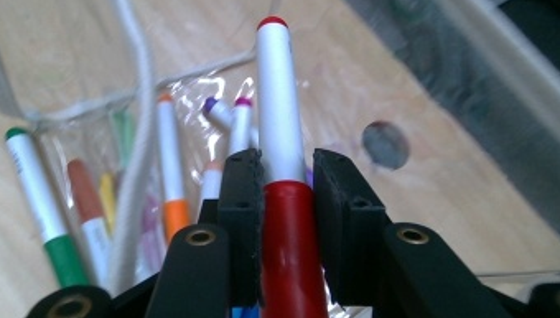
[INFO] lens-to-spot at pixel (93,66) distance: 28.8 cm.
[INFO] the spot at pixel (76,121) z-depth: 26.6 cm.
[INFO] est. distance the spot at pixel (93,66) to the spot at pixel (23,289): 17.5 cm.
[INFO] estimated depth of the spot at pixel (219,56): 32.7 cm.
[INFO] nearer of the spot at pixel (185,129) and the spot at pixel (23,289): The spot at pixel (23,289).
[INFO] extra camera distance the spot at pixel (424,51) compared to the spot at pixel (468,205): 6.0 cm.
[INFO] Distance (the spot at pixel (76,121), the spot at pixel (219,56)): 13.5 cm.
